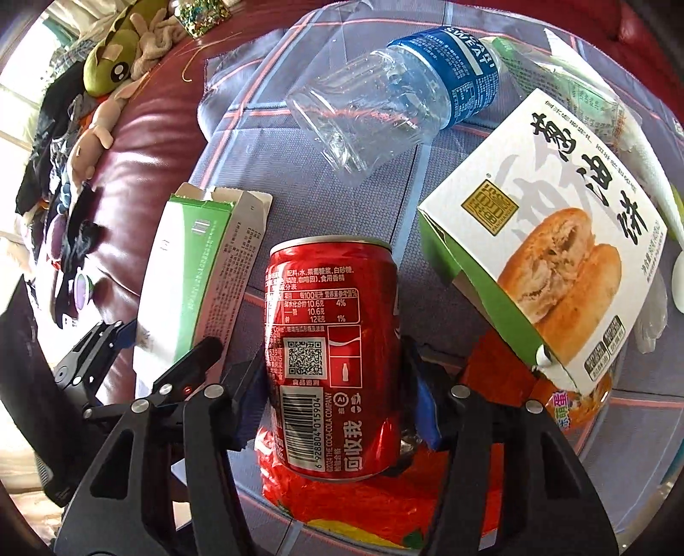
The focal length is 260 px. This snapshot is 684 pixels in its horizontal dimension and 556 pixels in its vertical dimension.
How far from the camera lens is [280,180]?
0.175m

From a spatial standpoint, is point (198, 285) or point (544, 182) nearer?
point (544, 182)

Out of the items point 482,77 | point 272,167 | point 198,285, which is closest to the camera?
point 482,77

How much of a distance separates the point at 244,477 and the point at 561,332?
21.4cm

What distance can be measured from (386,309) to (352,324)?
0.56 inches

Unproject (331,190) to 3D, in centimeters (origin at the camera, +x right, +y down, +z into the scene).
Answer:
(-0.4, -5.5, 16.2)

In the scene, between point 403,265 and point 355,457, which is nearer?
point 355,457

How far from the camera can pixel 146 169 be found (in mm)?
288

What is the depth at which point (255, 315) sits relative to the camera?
0.164 m

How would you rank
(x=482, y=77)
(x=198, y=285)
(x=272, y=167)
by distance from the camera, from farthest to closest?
(x=272, y=167) > (x=198, y=285) > (x=482, y=77)

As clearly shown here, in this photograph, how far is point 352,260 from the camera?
0.276 ft

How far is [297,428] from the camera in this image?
81mm

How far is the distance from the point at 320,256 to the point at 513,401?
12.2 centimetres

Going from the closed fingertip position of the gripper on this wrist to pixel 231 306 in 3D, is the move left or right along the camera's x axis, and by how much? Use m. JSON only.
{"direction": "left", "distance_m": 0.071}

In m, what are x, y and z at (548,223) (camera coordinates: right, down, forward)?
(0.071, -0.017, 0.066)

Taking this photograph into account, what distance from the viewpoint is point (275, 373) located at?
88 mm

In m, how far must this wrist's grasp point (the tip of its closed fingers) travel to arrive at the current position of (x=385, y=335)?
0.048

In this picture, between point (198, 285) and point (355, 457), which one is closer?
point (355, 457)

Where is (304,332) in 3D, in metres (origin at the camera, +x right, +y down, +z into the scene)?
(-0.011, 0.018, 0.083)

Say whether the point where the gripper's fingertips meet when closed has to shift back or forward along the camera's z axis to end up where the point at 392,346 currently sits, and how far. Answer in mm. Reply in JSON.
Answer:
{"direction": "back", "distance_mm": 40}

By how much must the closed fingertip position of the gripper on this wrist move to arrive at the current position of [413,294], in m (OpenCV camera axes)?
(0.039, -0.026, 0.009)

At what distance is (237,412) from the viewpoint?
0.227 feet

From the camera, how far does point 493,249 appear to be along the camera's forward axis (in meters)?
0.072

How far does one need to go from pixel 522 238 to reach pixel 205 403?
0.367 ft

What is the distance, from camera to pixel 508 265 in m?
0.070

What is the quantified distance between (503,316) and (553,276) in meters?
0.022

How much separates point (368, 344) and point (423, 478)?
0.087 metres
